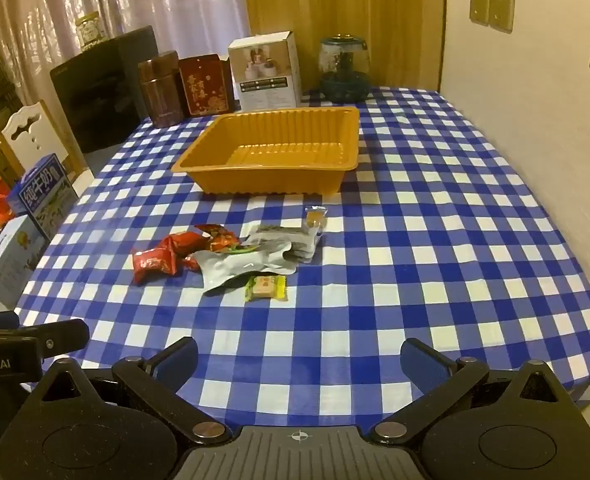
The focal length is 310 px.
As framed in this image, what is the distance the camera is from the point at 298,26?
0.657 m

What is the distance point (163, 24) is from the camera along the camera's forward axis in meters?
1.261

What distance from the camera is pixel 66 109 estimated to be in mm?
826

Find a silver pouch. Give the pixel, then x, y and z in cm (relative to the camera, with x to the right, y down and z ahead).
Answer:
(244, 266), at (-5.6, 2.9, 34.3)

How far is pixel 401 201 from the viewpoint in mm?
426

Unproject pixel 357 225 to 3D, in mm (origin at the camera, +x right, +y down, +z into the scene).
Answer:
(81, -19, 397)

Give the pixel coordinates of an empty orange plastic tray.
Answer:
(194, 161)

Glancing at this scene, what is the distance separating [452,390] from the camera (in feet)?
0.214

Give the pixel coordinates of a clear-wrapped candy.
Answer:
(315,218)

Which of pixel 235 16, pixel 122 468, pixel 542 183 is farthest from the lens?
pixel 235 16

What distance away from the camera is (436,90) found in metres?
0.761

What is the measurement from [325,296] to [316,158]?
286 mm

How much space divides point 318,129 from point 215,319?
15.31 inches

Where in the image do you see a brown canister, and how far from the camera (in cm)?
(163, 88), 66.4 cm

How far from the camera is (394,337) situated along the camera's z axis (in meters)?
0.281

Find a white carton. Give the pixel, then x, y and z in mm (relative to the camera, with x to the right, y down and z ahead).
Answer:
(266, 72), at (-65, -378, 625)

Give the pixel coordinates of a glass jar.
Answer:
[344,70]

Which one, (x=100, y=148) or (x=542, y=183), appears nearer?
(x=542, y=183)

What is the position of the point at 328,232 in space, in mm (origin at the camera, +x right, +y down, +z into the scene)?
(43, -10, 394)

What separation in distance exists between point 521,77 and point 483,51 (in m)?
0.149

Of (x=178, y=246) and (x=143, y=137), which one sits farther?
(x=143, y=137)

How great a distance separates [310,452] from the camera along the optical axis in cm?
4.8

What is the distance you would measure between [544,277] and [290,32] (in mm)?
700
